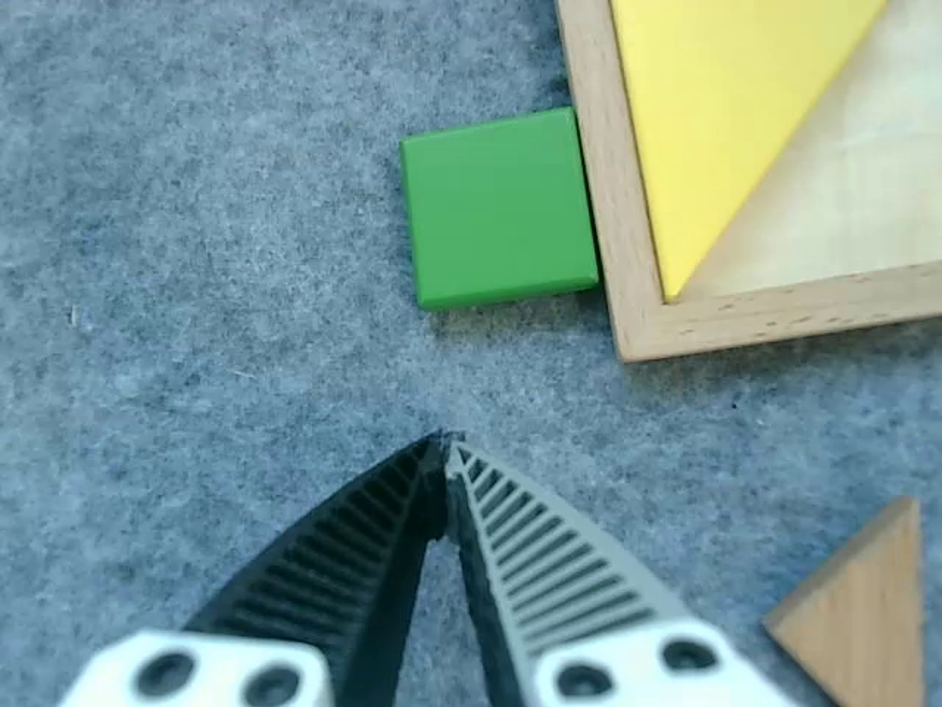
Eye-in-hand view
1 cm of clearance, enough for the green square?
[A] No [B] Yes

A

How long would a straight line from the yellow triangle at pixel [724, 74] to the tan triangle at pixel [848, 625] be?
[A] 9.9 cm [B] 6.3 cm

A

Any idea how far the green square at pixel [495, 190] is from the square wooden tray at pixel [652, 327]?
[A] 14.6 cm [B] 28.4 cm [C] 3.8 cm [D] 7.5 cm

C

